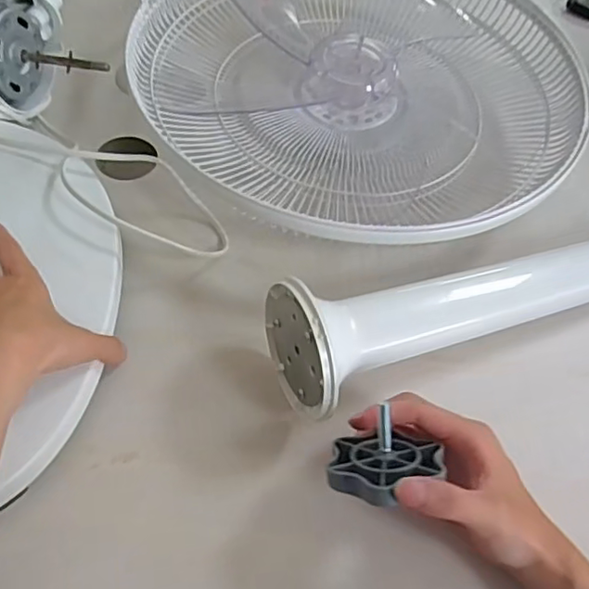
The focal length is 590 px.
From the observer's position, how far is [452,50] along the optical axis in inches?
27.22

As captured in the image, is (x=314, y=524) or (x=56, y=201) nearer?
(x=314, y=524)

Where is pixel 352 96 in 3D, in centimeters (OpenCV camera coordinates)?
(5.7, -20.0, 62.4)

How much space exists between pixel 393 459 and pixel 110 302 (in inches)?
9.78

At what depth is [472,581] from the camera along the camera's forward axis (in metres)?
0.401

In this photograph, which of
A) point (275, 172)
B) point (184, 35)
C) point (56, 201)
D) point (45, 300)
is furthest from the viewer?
point (184, 35)

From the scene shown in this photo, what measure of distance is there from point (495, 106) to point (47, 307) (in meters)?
0.511

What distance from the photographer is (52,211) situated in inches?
19.41

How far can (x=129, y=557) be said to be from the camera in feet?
1.305

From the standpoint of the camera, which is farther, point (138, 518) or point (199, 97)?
point (199, 97)

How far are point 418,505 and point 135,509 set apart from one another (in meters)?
0.204

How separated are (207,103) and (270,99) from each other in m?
0.065

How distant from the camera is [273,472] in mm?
440

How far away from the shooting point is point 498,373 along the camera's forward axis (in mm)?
545

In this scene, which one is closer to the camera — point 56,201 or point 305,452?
point 305,452

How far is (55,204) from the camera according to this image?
1.631 feet

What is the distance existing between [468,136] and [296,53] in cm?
19.9

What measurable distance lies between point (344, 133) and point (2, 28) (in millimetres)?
326

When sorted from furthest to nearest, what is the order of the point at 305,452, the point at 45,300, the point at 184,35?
the point at 184,35 > the point at 305,452 > the point at 45,300

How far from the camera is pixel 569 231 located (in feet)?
1.919

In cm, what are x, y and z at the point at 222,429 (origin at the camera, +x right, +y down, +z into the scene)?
(-5.7, 10.6, 45.3)

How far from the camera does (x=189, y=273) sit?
0.525 meters

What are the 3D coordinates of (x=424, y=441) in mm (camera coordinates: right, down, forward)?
(86, 99, 395)
